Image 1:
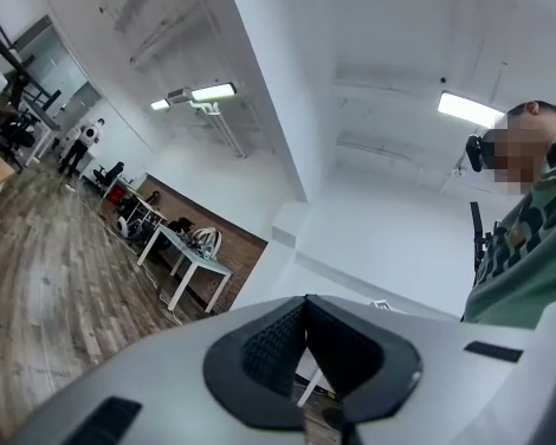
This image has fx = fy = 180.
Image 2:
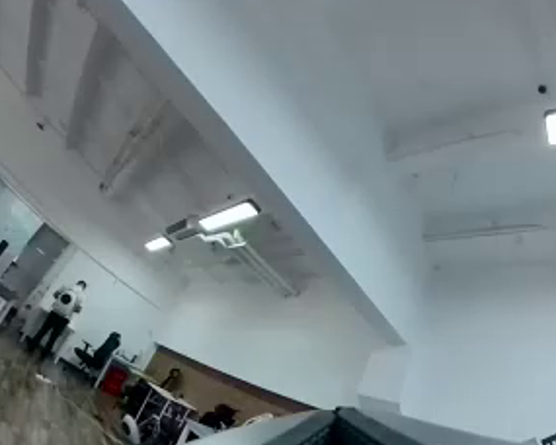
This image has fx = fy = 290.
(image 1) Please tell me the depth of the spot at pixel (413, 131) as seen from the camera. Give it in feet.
5.6
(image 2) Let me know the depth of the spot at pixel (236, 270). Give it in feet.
16.9
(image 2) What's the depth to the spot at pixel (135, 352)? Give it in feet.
18.8
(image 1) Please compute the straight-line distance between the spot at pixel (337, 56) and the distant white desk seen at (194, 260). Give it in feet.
9.9
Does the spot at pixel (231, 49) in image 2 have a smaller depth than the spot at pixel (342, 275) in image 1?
Yes
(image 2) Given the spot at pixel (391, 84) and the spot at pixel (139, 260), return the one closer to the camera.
spot at pixel (391, 84)
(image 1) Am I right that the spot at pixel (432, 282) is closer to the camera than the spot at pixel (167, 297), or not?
Yes
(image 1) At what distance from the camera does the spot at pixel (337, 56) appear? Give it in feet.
5.0
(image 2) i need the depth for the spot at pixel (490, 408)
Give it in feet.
5.0
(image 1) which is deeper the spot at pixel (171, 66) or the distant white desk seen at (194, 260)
spot at pixel (171, 66)
